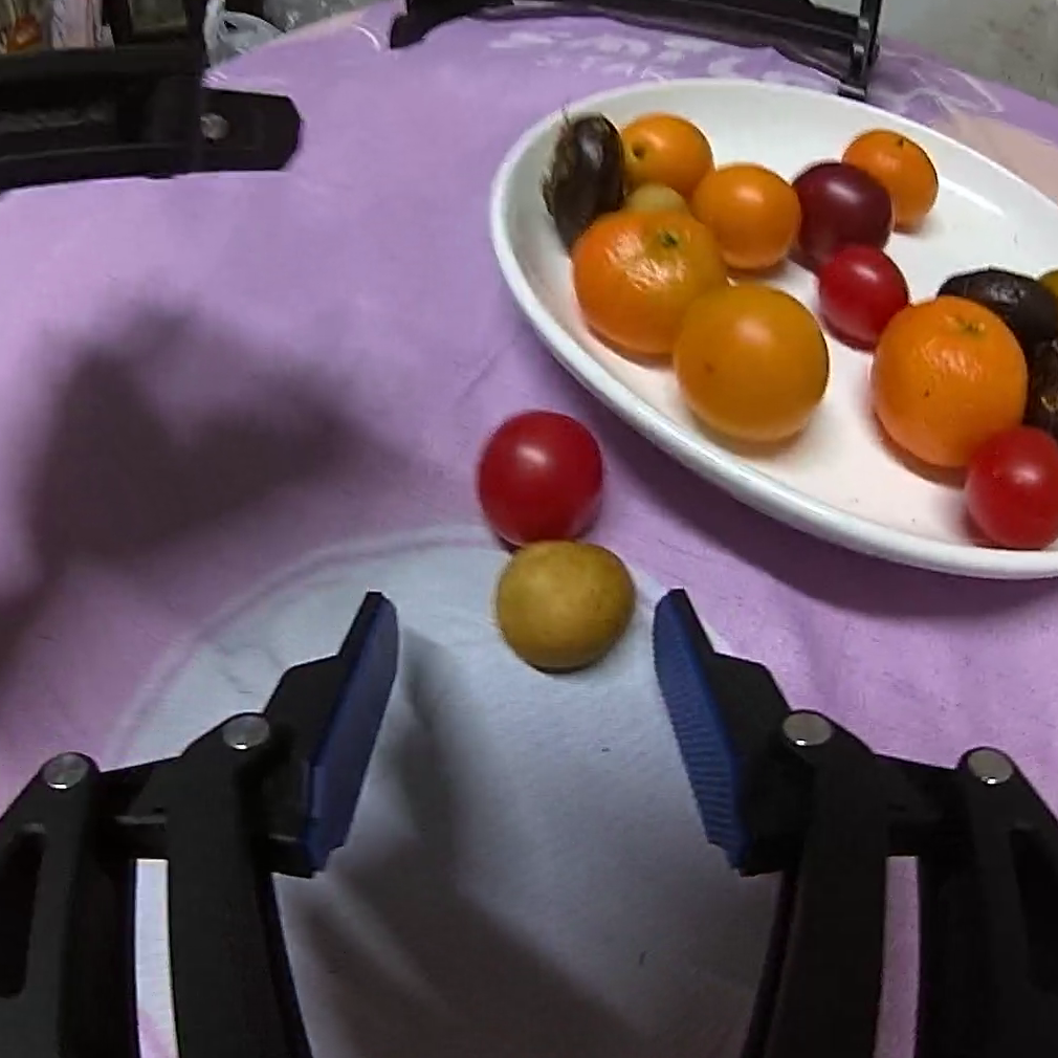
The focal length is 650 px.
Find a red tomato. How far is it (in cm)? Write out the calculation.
Location: (539, 462)
Edges: (477, 478), (602, 478)
Apparent span = 602 - 477 = 125 px
Real span: about 2.8 cm
Depth = focal length * real span / apparent span = 650 * 2.8 / 125 = 14.6 cm
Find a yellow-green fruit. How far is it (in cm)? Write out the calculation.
Location: (564, 594)
Edges: (496, 606), (633, 606)
Apparent span = 633 - 496 = 137 px
Real span: about 2.7 cm
Depth = focal length * real span / apparent span = 650 * 2.7 / 137 = 12.8 cm
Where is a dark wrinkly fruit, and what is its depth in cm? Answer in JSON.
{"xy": [587, 169], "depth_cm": 17.7}
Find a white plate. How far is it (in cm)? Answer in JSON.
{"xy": [837, 485], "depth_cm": 14.8}
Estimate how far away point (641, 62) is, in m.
0.347
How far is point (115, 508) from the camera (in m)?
0.163
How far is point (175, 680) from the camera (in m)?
0.131
